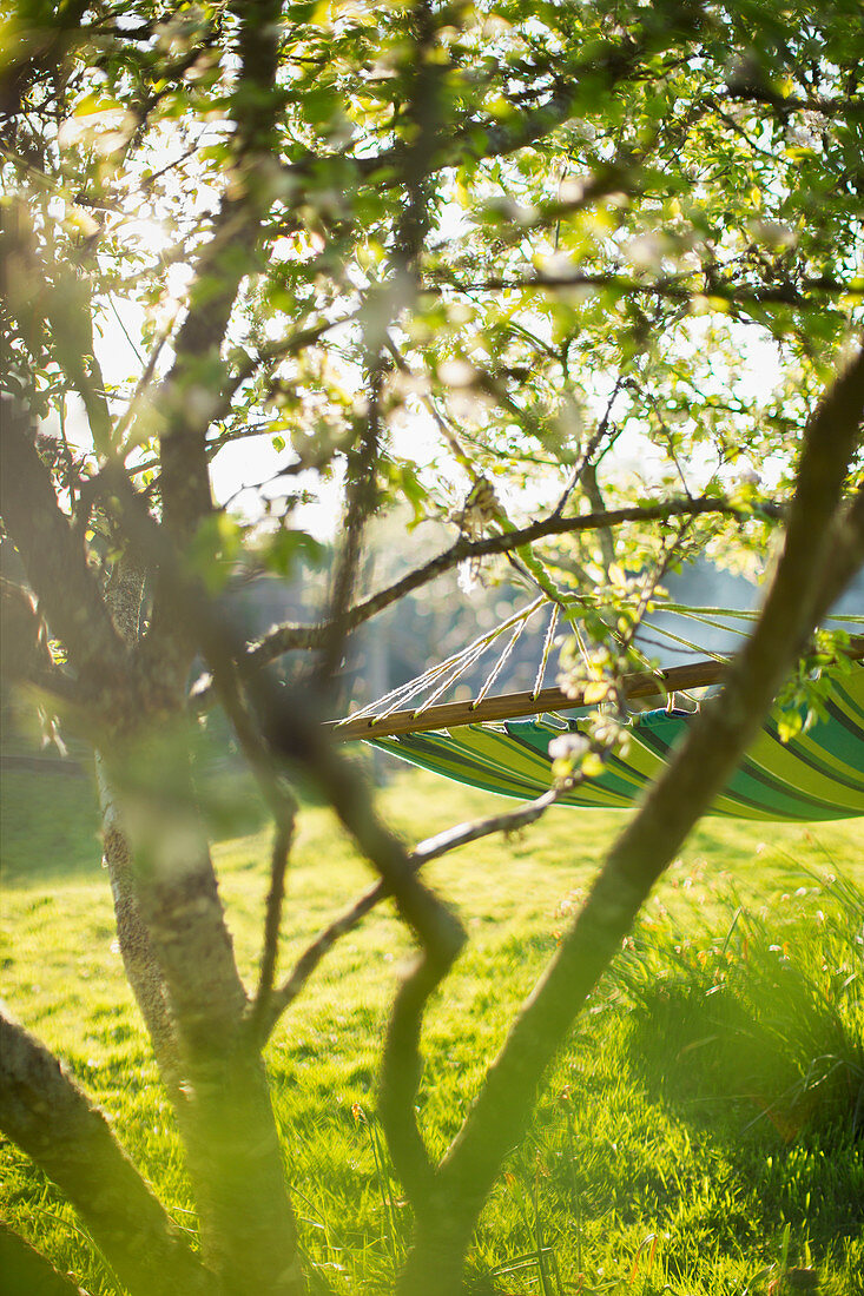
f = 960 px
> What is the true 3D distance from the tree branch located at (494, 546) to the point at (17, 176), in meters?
About 1.629 meters.
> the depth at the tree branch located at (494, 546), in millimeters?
About 1884 millimeters.
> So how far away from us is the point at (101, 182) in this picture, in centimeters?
About 244.2 centimeters.
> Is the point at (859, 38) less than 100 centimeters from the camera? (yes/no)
No.
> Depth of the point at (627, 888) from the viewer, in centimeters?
About 163.1 centimeters.
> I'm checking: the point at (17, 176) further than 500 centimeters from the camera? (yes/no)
No.
